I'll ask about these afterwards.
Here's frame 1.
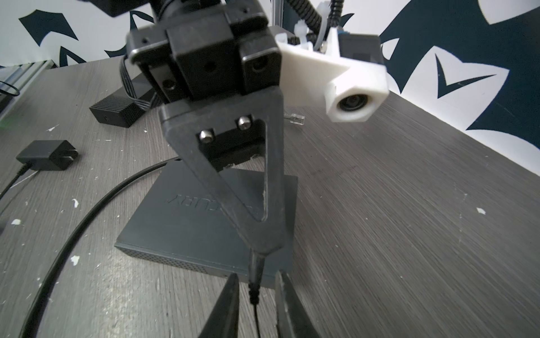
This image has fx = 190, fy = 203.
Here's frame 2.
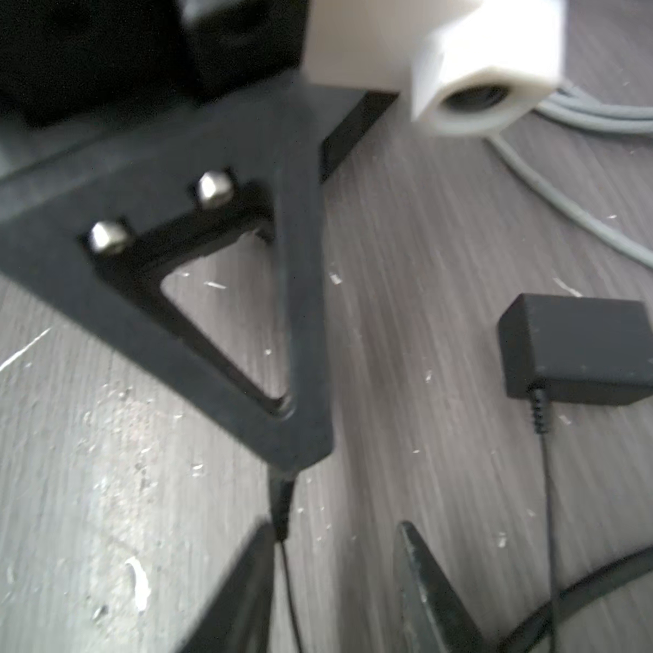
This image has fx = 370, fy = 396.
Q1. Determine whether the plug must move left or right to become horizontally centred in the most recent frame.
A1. left

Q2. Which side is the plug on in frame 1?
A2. left

